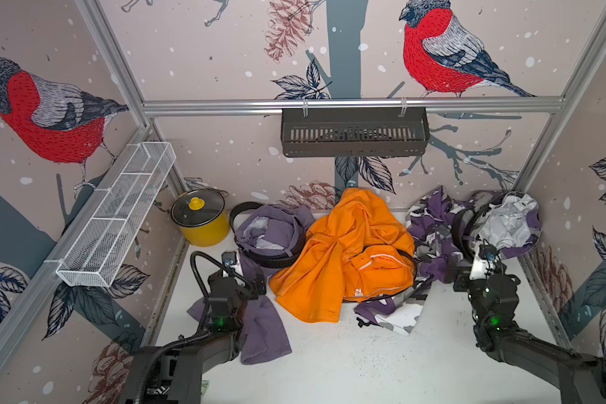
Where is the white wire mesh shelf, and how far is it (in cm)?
(112, 217), 79.1 cm
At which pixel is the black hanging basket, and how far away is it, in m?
(318, 132), 1.082 m
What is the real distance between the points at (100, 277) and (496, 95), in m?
1.080
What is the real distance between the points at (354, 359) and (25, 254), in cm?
76.0
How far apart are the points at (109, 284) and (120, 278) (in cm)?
25.0
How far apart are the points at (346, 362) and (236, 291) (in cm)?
36.4
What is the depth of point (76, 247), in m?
0.678
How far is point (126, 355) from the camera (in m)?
0.902
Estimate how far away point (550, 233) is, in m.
1.061
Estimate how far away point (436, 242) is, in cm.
103.6
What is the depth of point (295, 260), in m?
1.015
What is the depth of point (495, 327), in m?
0.714
